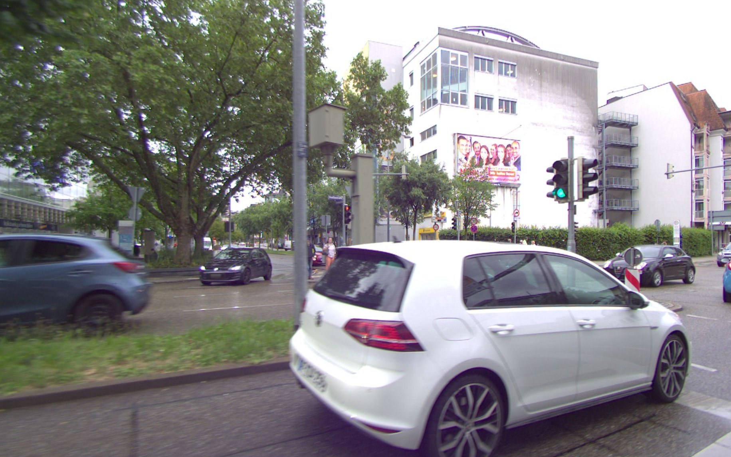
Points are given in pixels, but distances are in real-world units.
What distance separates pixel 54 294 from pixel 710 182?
69.2m

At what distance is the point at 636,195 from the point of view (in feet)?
181

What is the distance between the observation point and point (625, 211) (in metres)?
56.4

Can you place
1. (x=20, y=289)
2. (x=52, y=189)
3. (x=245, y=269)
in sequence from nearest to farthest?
(x=20, y=289) < (x=245, y=269) < (x=52, y=189)

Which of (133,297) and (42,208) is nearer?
(133,297)

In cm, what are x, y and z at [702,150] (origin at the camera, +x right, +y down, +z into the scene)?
(4406, -980, 5069)

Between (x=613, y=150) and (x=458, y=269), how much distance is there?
67507 millimetres

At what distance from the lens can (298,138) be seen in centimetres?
538

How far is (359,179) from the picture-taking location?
19.7 ft

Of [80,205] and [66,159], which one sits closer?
[66,159]

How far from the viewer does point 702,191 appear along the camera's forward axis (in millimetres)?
50458

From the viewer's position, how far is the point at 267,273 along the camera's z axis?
17.8 meters

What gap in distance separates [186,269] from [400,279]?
2074cm

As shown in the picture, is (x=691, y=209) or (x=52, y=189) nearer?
(x=52, y=189)

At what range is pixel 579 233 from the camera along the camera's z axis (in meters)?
32.0

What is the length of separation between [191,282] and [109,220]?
32001 mm

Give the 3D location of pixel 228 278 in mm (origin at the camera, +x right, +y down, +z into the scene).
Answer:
(-5092, 1795, 14701)

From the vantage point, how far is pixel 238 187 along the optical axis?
35.8 metres

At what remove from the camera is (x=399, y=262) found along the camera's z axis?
2.54 metres

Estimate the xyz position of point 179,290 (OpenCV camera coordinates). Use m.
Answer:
(-3.07, 0.99, 6.55)

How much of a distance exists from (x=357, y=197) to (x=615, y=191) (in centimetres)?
6430

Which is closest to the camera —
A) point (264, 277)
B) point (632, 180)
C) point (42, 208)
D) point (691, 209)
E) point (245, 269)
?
point (245, 269)

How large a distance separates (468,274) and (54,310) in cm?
588
